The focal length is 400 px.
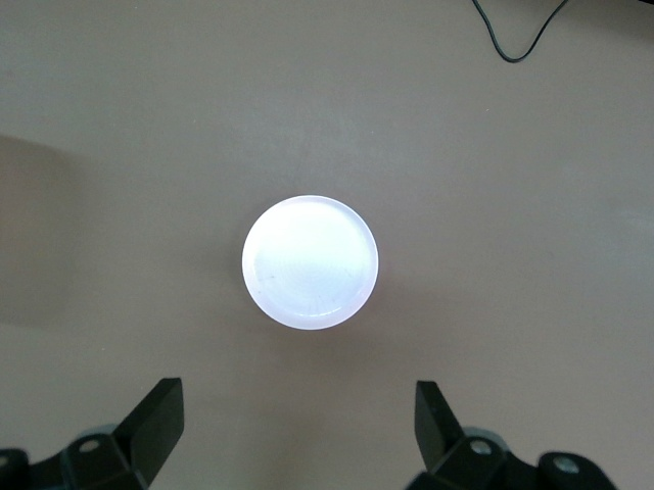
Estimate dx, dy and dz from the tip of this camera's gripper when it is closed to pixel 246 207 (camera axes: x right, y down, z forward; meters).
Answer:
(-0.104, -0.114, 0.385)

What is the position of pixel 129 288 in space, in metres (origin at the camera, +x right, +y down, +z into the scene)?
(-0.285, 0.059, 0.560)

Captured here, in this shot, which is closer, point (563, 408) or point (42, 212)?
point (42, 212)

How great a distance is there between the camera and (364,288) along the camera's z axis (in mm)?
552

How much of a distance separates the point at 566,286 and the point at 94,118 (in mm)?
701

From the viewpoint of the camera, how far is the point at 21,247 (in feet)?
1.806

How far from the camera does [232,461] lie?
23.33 inches

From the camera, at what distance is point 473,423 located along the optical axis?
59.0cm

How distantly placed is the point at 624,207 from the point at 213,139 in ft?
1.917

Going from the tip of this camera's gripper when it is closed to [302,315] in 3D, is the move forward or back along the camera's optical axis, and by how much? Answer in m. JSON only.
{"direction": "forward", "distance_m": 0.395}

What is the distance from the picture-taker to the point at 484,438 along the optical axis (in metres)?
0.109

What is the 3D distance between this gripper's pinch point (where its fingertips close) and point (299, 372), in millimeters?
433

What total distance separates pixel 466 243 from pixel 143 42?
51.6 centimetres

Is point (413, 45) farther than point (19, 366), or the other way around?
point (19, 366)

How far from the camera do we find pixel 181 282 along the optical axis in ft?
1.836

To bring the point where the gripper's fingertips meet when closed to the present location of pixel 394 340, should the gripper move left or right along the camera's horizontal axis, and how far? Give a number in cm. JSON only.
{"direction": "right", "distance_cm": 10.6}

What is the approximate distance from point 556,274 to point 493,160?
0.619 feet

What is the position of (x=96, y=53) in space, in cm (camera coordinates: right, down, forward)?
(-31.0, -25.8, 52.1)

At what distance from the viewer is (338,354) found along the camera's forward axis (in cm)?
57.5

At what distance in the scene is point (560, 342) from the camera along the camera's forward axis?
0.577 m

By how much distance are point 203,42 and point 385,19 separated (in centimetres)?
24.3

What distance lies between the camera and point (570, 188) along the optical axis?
1.806ft

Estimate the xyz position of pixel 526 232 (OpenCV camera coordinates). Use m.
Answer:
(0.279, -0.020, 0.557)

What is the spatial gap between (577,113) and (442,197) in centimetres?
21.7

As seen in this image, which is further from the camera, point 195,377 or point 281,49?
point 195,377
